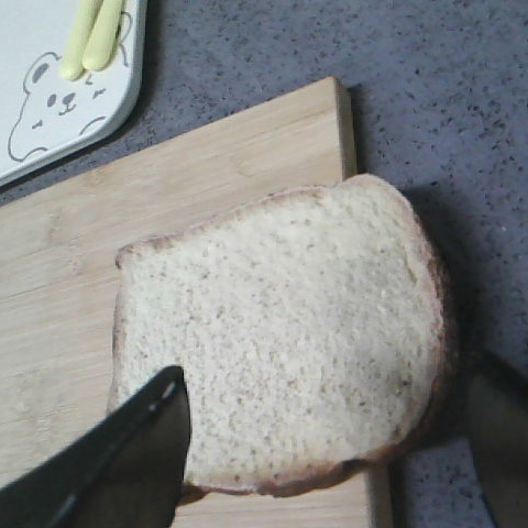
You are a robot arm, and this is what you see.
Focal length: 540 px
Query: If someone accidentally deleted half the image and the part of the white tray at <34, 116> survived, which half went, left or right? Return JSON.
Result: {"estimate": "right"}
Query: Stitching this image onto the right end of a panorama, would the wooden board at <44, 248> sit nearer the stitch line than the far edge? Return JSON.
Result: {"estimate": "yes"}
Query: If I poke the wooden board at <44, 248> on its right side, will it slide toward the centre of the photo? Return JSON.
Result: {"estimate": "no"}
